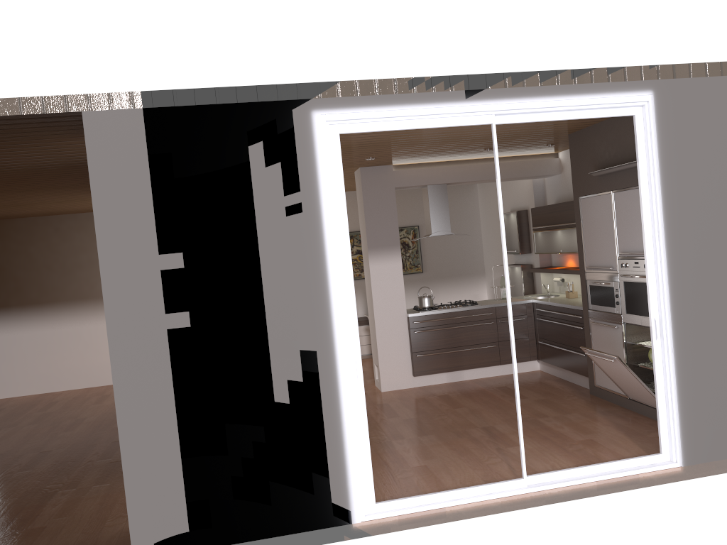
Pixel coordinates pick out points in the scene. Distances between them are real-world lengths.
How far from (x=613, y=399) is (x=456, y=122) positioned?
11.5ft

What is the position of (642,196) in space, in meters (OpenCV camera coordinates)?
(1.94, -0.53, 4.38)

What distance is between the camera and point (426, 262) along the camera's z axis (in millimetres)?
10673

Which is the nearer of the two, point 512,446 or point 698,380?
point 698,380

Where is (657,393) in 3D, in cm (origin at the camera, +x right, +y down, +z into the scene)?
(207, 85, 444)

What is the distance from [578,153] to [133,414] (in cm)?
480

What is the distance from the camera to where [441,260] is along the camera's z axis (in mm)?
10712

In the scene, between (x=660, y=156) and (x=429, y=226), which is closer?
(x=660, y=156)

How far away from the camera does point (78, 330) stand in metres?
9.72

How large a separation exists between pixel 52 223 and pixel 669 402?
8.81 m

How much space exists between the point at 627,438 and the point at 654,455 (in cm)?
66

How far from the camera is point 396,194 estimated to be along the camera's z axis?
10.6m

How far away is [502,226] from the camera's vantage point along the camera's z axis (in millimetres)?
4182

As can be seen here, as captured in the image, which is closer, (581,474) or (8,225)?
(581,474)

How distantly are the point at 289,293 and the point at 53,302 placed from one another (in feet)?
23.5

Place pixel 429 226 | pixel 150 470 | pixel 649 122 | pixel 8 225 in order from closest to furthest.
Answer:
1. pixel 150 470
2. pixel 649 122
3. pixel 429 226
4. pixel 8 225

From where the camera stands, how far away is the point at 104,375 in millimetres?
9809

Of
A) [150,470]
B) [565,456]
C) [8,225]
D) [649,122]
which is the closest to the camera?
[150,470]

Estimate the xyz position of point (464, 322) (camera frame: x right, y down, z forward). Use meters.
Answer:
(1.23, 0.61, 7.65)

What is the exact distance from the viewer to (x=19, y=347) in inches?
377

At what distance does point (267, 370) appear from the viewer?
3.90 m

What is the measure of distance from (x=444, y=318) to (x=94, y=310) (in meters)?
5.58

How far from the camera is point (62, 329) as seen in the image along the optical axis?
9685 mm
